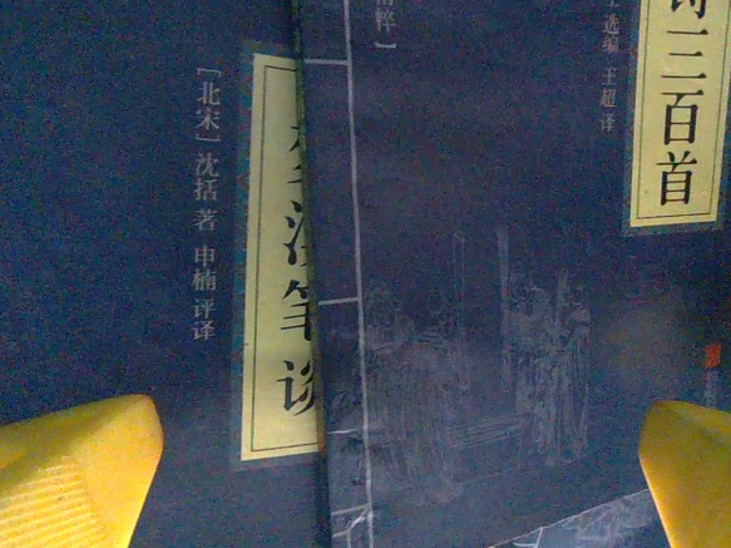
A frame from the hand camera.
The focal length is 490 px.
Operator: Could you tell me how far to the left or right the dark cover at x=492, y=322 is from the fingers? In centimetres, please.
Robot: It's 2.3 cm to the right.
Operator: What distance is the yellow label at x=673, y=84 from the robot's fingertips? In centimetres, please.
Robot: Estimated at 11.2 cm.
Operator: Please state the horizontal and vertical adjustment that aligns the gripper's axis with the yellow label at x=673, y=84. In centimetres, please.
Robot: Shift 7.2 cm to the right and 5.3 cm up.
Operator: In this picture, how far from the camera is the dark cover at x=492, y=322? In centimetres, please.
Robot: It's about 11.9 cm away.
